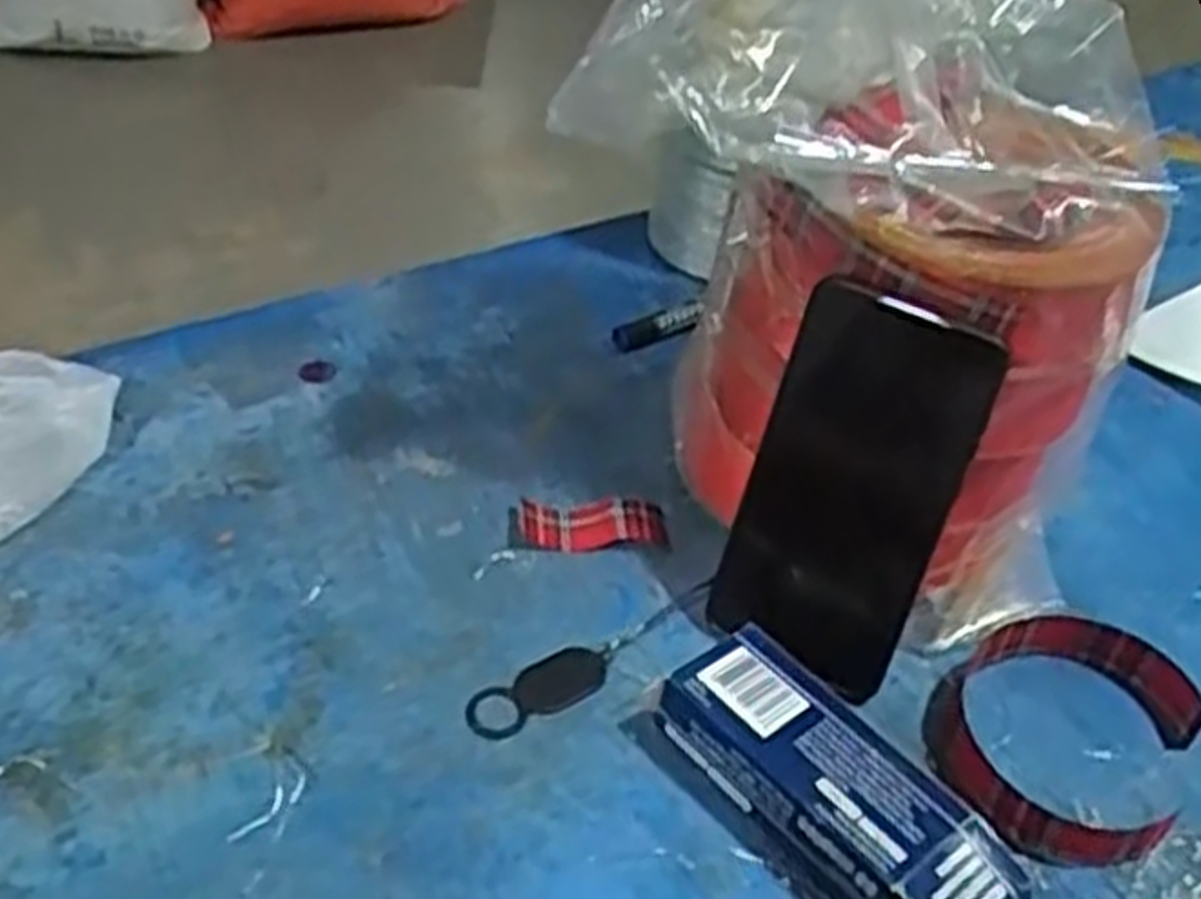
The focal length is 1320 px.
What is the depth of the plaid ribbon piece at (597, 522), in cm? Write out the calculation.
Edges: (509, 528), (665, 524)
Actual span ≈ 7.2 cm
Span in pixels = √((665 − 509)² + (528 − 524)²) = 156 px
Depth = focal length × actual span / span in pixels = 1320 × 7.2 / 156 = 60.9 cm
